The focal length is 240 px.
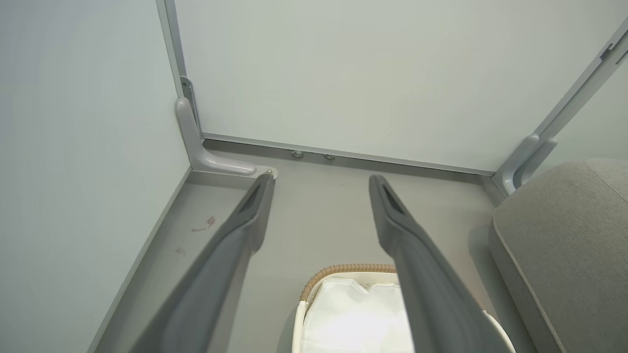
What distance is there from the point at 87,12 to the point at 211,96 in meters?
0.353

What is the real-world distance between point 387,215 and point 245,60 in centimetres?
55.6

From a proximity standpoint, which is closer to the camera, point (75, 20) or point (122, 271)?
point (75, 20)

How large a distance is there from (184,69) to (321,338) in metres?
0.619

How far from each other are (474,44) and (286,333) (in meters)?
0.712

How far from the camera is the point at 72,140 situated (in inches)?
9.91

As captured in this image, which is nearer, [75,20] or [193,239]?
[75,20]

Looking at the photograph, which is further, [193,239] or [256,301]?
[193,239]

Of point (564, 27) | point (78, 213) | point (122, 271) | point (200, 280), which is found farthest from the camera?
point (564, 27)

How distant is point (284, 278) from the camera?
0.504m

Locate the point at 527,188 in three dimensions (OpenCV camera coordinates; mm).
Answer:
(456, 46, 500)

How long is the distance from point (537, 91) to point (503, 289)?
50.4cm

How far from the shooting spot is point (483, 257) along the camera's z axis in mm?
618

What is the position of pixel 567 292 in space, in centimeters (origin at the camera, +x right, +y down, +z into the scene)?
(42.6, 21.3, 37.6)

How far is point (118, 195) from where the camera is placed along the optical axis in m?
0.339

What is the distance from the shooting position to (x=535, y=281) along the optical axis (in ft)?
1.429

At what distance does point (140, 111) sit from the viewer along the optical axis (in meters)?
0.365

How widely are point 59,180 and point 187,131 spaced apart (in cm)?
28.1

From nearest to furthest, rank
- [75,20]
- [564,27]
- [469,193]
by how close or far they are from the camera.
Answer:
[75,20] → [564,27] → [469,193]

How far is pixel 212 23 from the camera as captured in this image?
0.486 m

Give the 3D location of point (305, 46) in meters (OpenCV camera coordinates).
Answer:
(-0.021, -0.264, 0.521)

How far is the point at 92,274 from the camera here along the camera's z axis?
303mm

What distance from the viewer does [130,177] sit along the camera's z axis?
0.360 m
